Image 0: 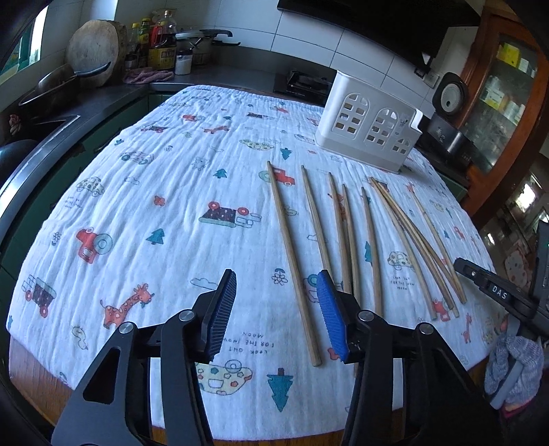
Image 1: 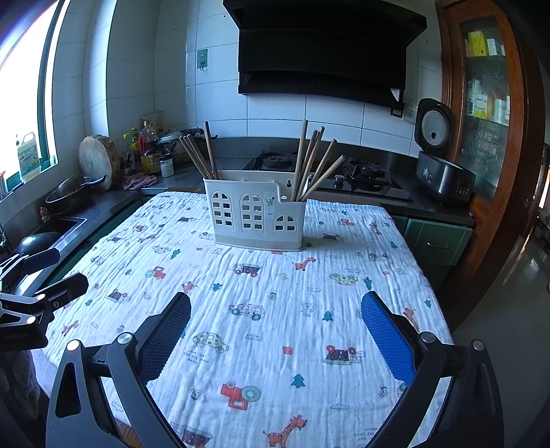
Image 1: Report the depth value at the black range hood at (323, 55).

Approx. 75.6 centimetres

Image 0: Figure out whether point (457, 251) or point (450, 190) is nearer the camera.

Point (457, 251)

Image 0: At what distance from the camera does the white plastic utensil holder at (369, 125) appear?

Approx. 31.3 centimetres

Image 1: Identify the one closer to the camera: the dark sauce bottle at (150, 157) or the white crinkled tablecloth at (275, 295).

The white crinkled tablecloth

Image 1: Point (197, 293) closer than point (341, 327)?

No

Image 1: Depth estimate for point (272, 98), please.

Approx. 100.8 centimetres

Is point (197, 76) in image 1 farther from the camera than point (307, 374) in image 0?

Yes

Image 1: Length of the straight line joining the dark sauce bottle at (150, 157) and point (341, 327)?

Approx. 107.5 centimetres

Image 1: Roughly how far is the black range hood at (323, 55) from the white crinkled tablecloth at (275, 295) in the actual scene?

Approx. 110.9 centimetres

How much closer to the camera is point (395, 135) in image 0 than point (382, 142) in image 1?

71.8 centimetres

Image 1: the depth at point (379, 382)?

Approx. 19.5 centimetres

